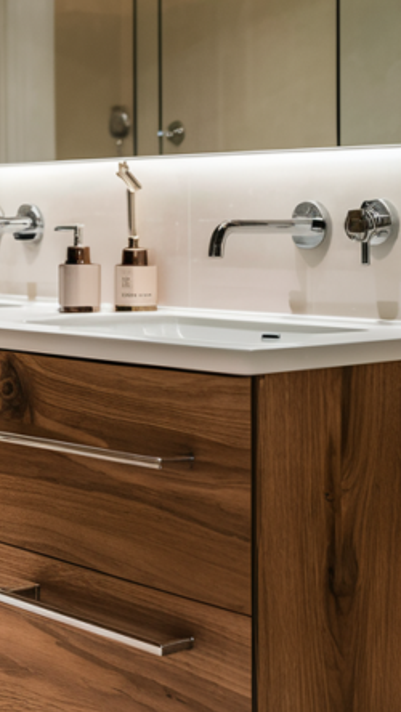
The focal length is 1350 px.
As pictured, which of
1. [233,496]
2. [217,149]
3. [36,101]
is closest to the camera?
[233,496]

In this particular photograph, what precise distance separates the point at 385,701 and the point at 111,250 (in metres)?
1.00

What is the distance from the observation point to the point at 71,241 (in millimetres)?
2365

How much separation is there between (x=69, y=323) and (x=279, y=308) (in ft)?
1.00

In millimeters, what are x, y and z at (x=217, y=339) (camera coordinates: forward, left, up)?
(1816, -22, 23)

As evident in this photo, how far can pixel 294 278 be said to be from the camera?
1947 mm

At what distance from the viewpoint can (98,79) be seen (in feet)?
7.29

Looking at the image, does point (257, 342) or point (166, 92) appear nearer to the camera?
point (257, 342)

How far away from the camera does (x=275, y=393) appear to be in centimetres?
136

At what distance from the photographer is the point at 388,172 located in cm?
181

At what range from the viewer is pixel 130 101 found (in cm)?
216

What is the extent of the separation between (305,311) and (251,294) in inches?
4.4

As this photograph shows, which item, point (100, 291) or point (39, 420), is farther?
point (100, 291)

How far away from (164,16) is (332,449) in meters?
0.94

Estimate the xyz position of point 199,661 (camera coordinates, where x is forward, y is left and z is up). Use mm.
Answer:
(1428, 3, -308)

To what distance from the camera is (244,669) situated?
1375 mm

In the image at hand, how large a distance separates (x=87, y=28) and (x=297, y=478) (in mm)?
1126

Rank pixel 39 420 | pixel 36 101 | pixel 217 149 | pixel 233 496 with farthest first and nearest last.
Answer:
pixel 36 101 > pixel 217 149 > pixel 39 420 > pixel 233 496

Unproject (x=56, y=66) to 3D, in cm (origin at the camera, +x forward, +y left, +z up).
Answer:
(231, 25, 50)

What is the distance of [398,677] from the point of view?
5.02 ft

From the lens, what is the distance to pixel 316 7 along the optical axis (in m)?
1.85

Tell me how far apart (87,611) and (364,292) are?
1.91ft

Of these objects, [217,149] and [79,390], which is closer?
[79,390]
